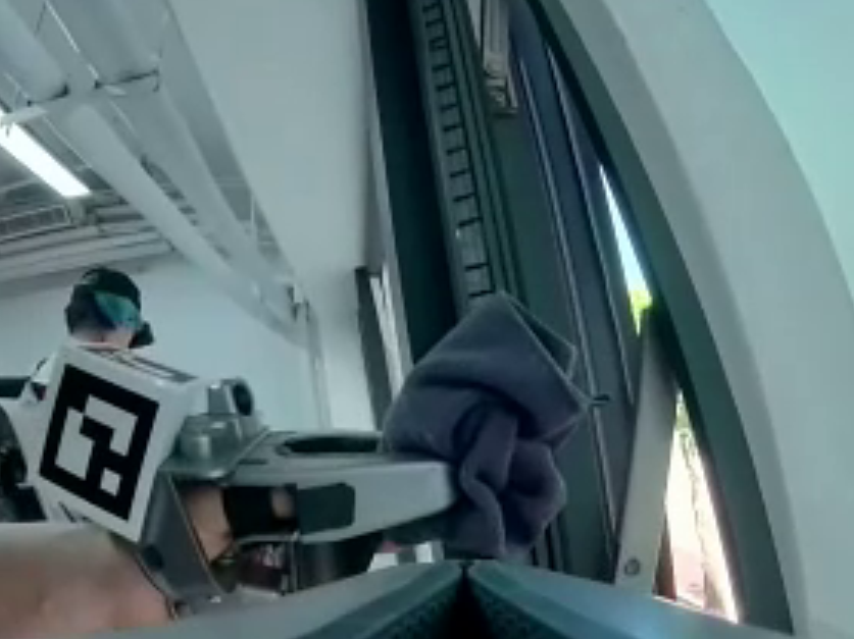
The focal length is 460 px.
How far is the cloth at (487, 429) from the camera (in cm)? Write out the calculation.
Actual size ~ 8.8 cm
Edge pixels: (416, 363), (562, 499)
Size in pixels = sqrt((562 - 416)**2 + (499 - 363)**2) = 200 px
Distance from the camera = focal length * actual size / size in pixels = 460 * 8.8 / 200 = 20.2 cm
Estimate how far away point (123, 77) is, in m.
0.725
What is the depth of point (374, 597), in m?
0.083
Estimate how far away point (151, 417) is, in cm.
15.8
